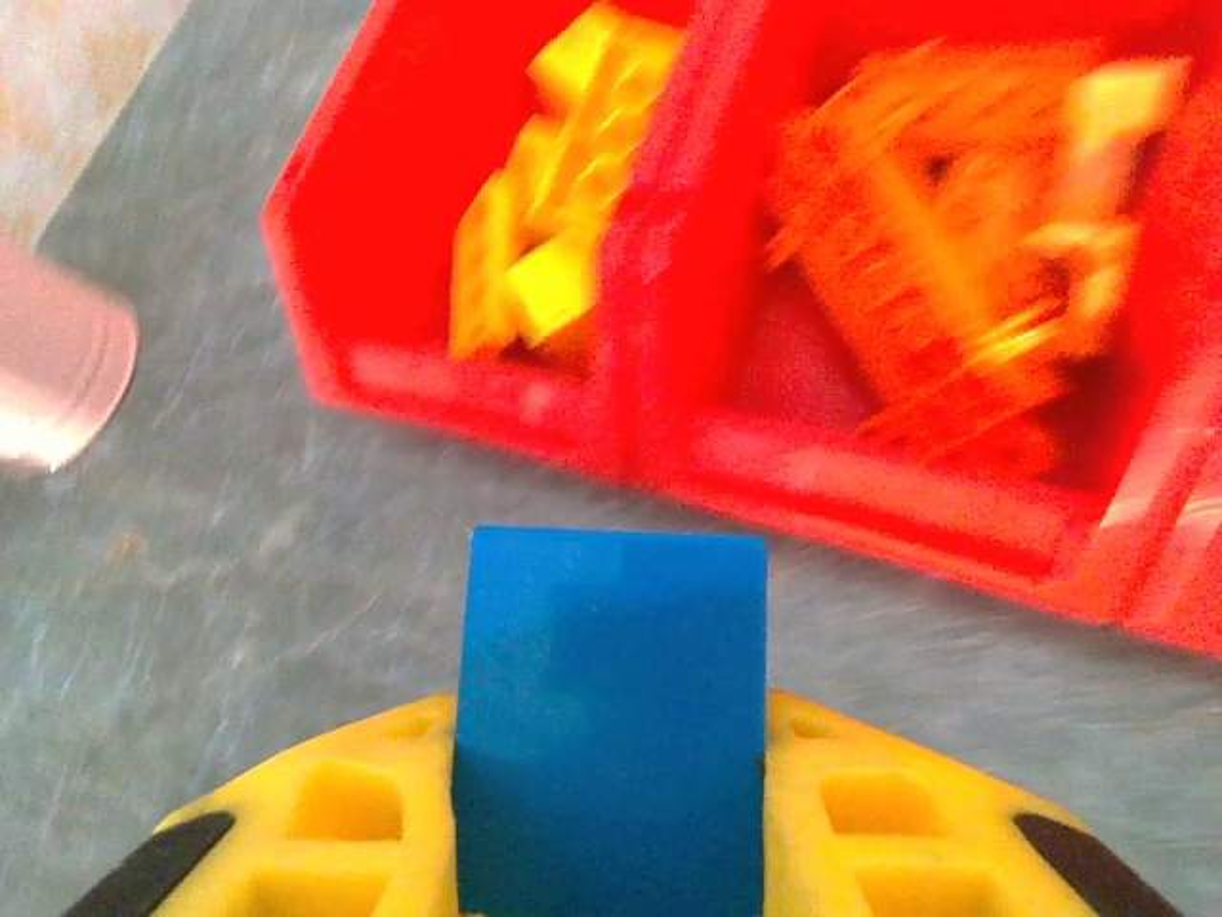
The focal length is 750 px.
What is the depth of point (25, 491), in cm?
32.7
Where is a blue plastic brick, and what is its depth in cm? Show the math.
Pixel: (613, 736)
Edge pixels: (458, 721), (765, 726)
Span in the image = √((765 − 458)² + (726 − 721)²) = 307 px
Actual span ≈ 3.1 cm
Distance = focal length × actual span ÷ span in the image = 750 × 3.1 ÷ 307 = 7.6 cm
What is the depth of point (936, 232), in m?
0.193
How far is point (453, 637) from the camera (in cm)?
24.1
